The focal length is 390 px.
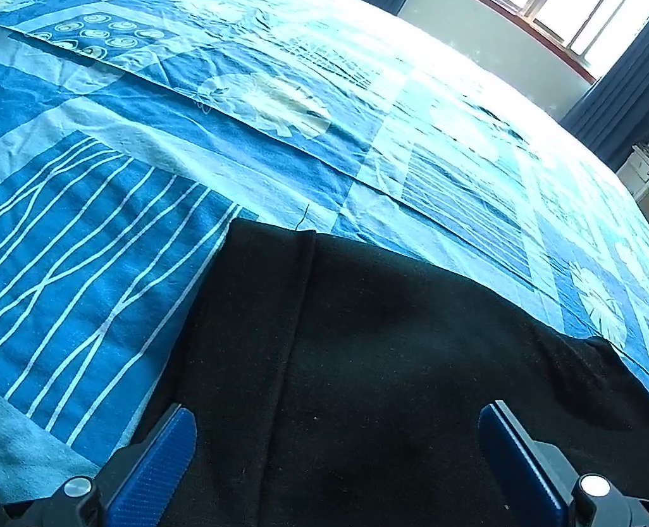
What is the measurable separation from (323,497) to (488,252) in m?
0.264

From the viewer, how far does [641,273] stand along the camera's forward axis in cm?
58.9

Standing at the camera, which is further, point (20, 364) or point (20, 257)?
point (20, 257)

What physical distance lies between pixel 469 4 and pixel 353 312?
3.230m

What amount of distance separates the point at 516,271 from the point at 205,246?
0.877ft

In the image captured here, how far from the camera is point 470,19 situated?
2466mm

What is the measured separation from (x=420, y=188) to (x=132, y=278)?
25.9 cm

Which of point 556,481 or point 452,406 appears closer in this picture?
point 556,481

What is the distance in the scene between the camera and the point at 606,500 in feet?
0.172

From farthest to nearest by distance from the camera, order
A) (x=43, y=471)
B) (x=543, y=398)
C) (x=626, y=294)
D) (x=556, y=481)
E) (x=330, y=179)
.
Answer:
(x=626, y=294) > (x=330, y=179) > (x=543, y=398) > (x=43, y=471) > (x=556, y=481)

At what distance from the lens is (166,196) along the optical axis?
209mm

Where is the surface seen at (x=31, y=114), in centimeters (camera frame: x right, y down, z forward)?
(-21.0, -11.3, 20.5)

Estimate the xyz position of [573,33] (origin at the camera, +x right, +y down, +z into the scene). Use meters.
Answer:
(2.028, -1.993, 2.318)

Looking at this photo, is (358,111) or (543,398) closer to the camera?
(543,398)

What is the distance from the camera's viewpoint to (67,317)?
14.0 cm

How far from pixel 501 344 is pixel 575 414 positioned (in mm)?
88

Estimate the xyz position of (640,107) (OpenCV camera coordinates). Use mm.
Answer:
(2555, -1367, 2203)

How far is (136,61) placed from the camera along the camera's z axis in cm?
30.9

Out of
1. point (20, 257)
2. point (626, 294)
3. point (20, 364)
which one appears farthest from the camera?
point (626, 294)

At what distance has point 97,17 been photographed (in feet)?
1.164

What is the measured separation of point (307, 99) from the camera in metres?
0.377

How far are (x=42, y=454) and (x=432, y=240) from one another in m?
0.279

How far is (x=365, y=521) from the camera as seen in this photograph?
114 millimetres
